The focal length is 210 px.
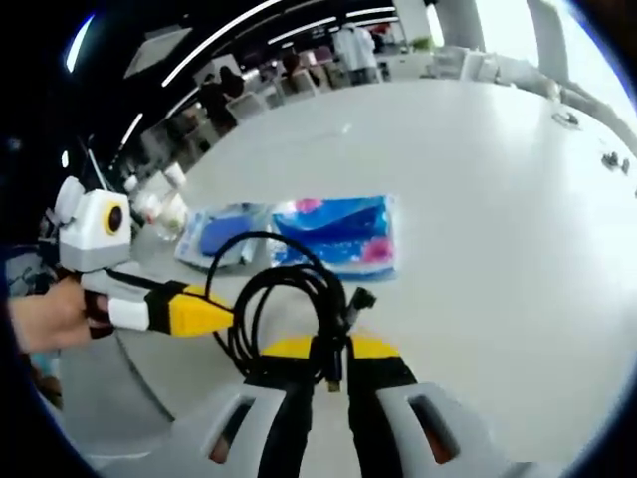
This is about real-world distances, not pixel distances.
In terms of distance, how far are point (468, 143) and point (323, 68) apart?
316.8cm

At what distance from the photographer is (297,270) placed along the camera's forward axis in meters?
0.16

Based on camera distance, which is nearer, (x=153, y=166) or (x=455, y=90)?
(x=455, y=90)

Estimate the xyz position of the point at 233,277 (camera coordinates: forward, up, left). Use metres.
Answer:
(0.250, -0.044, 0.121)

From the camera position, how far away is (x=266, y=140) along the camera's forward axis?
0.57m

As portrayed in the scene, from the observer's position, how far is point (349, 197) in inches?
10.77

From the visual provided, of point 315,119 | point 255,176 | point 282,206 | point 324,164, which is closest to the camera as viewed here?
point 282,206

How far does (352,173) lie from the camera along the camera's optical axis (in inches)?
12.10

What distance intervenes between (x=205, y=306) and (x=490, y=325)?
0.22m

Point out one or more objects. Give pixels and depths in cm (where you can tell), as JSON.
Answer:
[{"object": "cable", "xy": [284, 300]}, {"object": "tissue pack", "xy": [337, 236], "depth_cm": 21.9}, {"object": "pad packet", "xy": [219, 235], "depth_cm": 30.0}]

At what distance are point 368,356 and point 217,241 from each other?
28.4 cm

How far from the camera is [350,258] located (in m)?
0.21

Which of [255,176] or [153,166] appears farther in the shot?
[153,166]

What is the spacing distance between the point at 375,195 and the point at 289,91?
8.658ft

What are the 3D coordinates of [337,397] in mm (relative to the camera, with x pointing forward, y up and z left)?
(133, -121, -8)

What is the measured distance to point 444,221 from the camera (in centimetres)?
20.3

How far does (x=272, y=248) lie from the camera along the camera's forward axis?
0.23m

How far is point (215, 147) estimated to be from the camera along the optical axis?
33.04 inches
